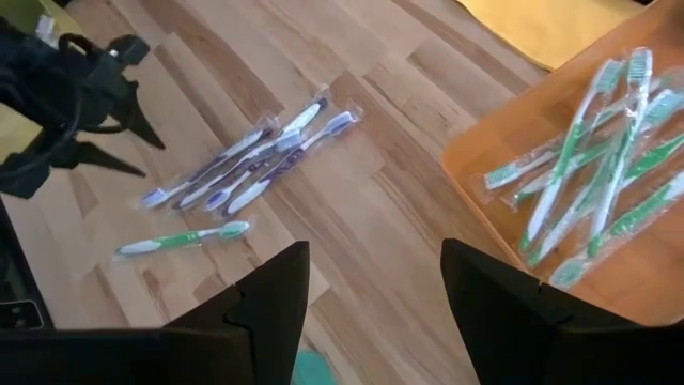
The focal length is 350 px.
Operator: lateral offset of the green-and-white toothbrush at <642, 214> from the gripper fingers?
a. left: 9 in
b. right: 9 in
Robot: b
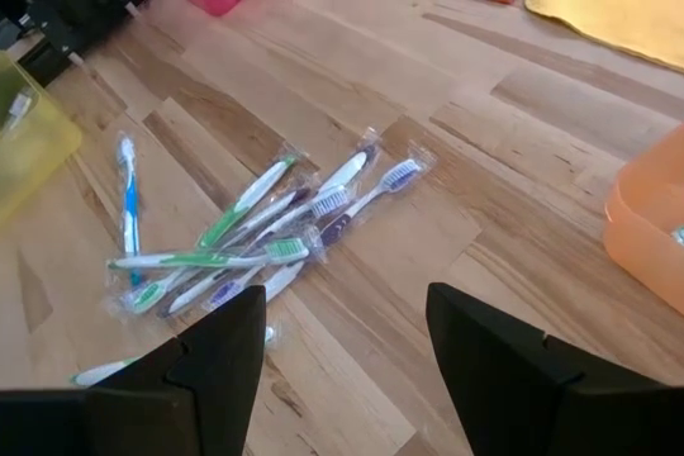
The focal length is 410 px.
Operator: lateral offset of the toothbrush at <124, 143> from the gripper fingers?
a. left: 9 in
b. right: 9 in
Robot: a
